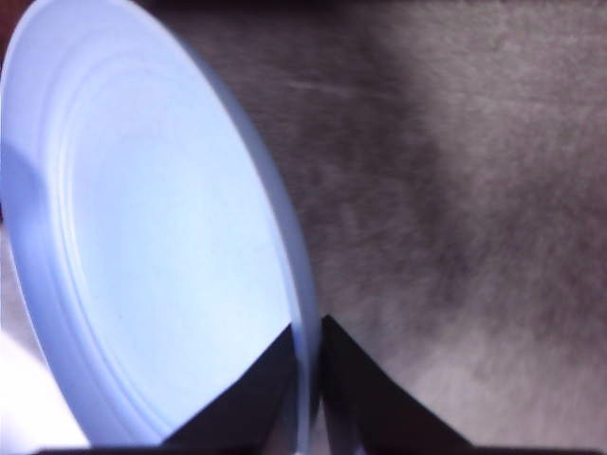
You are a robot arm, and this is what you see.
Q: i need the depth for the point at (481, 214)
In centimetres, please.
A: 11.7 cm.
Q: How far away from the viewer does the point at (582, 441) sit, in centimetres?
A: 11.1 cm.
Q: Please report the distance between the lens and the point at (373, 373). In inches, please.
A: 3.5 in.
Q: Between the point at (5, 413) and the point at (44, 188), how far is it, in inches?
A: 10.1 in.
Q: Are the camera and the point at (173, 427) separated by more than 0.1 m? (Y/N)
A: Y.
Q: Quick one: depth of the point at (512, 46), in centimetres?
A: 10.7 cm.
